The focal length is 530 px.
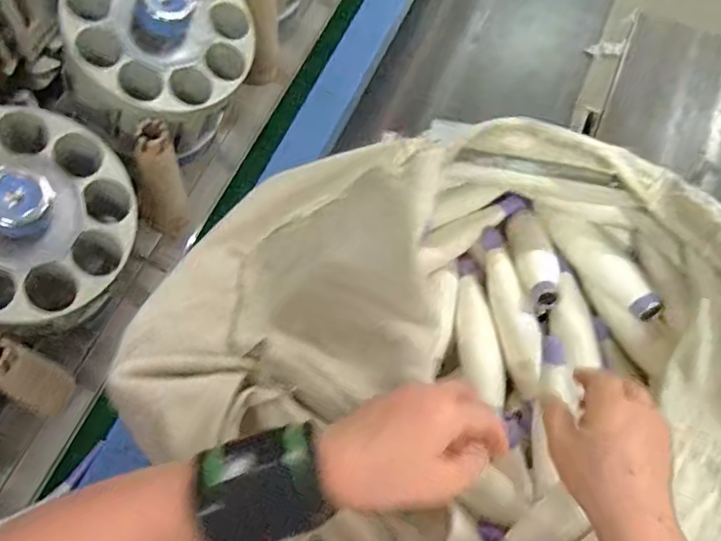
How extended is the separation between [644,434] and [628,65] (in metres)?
1.979

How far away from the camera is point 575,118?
1833 millimetres

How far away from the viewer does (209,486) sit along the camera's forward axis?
0.272 metres

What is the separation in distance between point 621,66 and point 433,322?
1.892 m

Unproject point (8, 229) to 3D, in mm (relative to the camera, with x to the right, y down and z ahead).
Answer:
(-383, -46, 525)

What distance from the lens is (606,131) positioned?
192.6cm

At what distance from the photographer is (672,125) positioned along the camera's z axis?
76.46 inches

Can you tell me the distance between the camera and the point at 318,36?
5.209ft

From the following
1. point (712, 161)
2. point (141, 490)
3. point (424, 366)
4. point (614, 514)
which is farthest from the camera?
point (712, 161)

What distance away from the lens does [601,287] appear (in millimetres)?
600

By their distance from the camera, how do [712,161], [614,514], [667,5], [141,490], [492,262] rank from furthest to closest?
[667,5] > [712,161] > [492,262] > [614,514] > [141,490]

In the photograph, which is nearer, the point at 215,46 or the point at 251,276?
the point at 251,276

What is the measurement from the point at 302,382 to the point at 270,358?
0.105 ft

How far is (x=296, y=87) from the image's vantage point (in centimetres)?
143.1

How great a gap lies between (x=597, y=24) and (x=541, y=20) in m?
0.258

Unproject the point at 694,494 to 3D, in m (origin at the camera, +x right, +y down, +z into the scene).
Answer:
(0.239, 0.167, 0.439)

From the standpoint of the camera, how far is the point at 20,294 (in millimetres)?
552

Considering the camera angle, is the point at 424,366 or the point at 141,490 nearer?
the point at 141,490

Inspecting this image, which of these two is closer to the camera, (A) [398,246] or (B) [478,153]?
(A) [398,246]

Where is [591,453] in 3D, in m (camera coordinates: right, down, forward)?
(0.142, 0.117, 0.366)

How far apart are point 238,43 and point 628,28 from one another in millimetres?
1784

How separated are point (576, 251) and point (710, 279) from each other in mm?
126

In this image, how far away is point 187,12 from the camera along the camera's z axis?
2.200 ft
